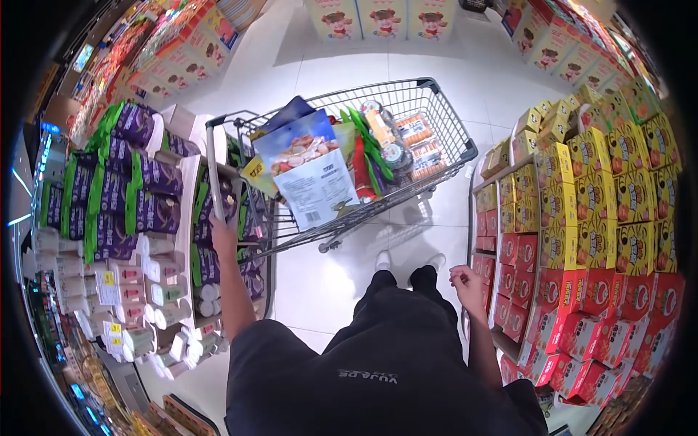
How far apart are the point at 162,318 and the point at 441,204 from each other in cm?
162.1

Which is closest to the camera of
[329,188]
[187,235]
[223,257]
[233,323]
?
[233,323]

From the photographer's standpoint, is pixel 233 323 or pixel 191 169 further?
pixel 191 169

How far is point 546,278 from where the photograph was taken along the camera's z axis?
490mm

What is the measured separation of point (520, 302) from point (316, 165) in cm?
88.8

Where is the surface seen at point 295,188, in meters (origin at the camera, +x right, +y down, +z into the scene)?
(-0.162, -0.098, 0.630)

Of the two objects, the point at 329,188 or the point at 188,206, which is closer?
the point at 329,188

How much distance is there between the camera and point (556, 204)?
46.3 centimetres

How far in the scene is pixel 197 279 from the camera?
2.727ft

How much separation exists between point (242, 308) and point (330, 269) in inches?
40.33

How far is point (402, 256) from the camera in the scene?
1358mm

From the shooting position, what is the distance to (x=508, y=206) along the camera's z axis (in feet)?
2.662

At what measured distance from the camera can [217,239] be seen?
0.502m

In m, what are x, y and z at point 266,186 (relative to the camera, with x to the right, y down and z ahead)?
(-0.258, -0.109, 0.642)

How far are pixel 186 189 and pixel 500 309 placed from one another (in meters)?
1.501

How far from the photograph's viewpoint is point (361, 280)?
4.677ft

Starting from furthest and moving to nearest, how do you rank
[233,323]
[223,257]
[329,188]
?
1. [329,188]
2. [223,257]
3. [233,323]

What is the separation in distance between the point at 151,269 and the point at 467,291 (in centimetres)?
106.6

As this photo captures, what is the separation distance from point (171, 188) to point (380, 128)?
34.72 inches

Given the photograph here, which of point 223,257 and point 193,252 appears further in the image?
point 193,252

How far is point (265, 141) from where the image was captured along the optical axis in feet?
1.795

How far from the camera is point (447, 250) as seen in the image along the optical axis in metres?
1.306

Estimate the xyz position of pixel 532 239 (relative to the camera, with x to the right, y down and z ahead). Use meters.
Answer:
(0.677, 0.065, 0.629)
